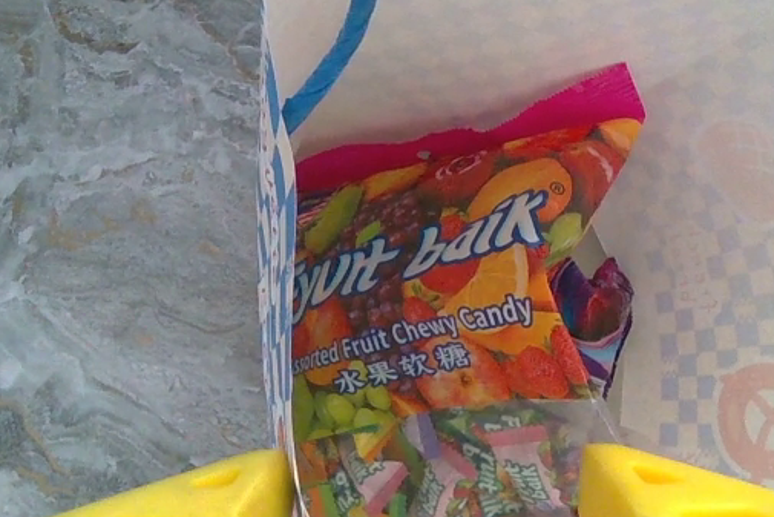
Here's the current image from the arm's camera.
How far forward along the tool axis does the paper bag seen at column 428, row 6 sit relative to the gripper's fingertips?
169 mm ahead.
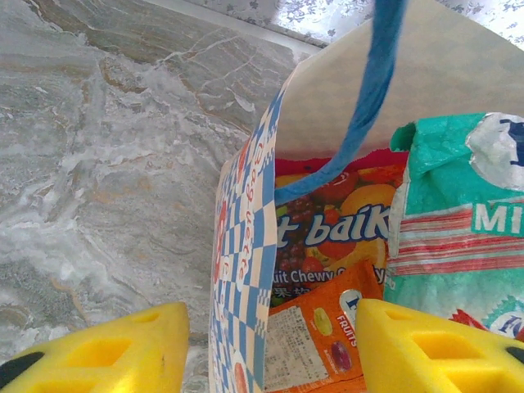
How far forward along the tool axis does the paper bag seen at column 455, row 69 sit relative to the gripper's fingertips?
106 mm ahead.
